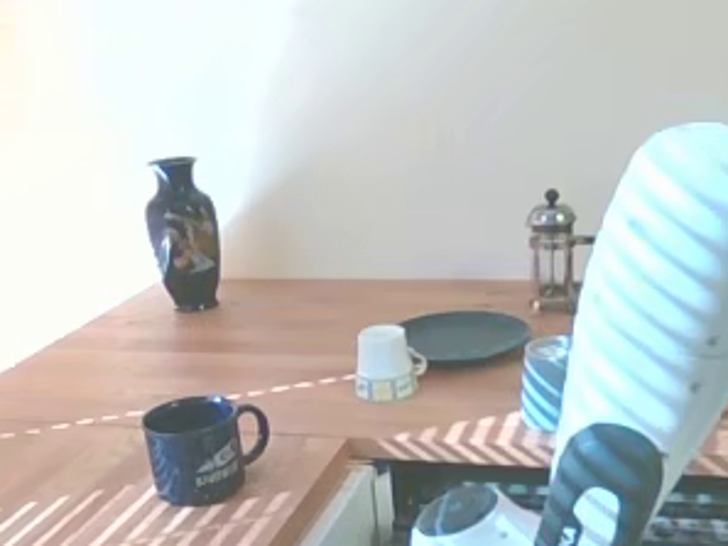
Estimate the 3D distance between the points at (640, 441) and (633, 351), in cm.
5.7
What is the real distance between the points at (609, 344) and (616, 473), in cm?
8.2
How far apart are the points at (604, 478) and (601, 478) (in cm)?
0.2
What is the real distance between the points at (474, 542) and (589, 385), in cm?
16.2
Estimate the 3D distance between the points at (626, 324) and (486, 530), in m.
0.21
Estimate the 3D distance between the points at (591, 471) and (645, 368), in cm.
7.3
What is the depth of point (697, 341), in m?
0.59
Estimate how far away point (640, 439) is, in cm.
58.8
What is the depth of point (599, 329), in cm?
62.1
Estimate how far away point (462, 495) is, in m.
0.76
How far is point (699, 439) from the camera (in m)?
0.59
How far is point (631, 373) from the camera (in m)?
0.60
